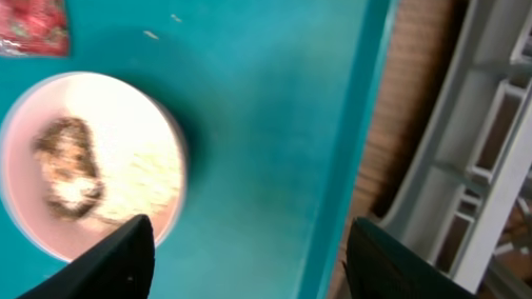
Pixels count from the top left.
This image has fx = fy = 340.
Operator: how far do I still have to push forward to be even with the small pinkish bowl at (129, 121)
Answer in a sentence.
Robot: Looking down the gripper's axis, the fingertips are behind the small pinkish bowl by 13.4 centimetres.
Operator: In which direction and by how much should the end effector translate sideways to align with the small pinkish bowl? Answer in a sentence.
Robot: Relative to the jaws, the side-to-side position of the small pinkish bowl is 8.2 centimetres left.
